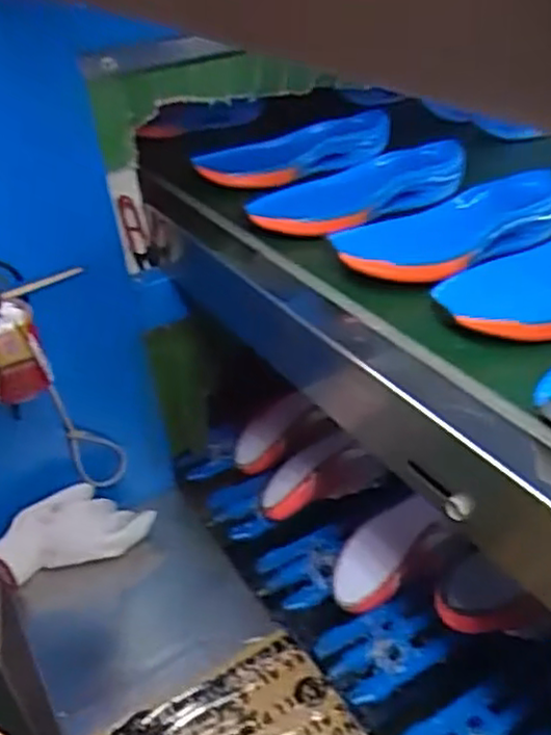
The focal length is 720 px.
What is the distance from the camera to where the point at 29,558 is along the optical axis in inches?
33.60

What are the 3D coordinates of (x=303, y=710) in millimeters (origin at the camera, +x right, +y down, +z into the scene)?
(27, 332, 692)

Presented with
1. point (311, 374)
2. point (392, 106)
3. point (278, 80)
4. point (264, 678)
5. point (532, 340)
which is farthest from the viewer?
point (392, 106)

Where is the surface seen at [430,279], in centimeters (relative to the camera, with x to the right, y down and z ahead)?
(12.8, -7.3, 59.0)

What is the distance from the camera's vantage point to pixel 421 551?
0.807m

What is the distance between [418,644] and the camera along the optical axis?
777 millimetres

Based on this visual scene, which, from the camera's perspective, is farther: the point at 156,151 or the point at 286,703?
the point at 156,151

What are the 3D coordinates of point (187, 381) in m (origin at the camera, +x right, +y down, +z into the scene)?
(-0.118, 0.018, 0.980)

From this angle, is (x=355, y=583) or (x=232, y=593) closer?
(x=355, y=583)

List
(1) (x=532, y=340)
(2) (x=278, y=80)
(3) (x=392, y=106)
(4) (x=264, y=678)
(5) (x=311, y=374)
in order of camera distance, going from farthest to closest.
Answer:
(3) (x=392, y=106) > (2) (x=278, y=80) > (4) (x=264, y=678) > (5) (x=311, y=374) > (1) (x=532, y=340)

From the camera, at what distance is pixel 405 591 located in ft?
2.638

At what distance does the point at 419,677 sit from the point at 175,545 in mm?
356

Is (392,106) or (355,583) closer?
(355,583)

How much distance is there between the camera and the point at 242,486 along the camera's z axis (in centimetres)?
99.1

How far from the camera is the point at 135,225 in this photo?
2.710ft

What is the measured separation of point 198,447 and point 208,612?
0.742 ft

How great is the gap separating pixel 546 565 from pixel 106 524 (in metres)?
0.502

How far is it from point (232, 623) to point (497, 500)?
1.528 feet

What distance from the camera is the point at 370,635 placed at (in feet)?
2.612

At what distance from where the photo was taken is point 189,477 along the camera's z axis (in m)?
1.047

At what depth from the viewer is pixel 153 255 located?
847 millimetres

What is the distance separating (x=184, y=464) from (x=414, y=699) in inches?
17.95

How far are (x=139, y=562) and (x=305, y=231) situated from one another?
469 mm
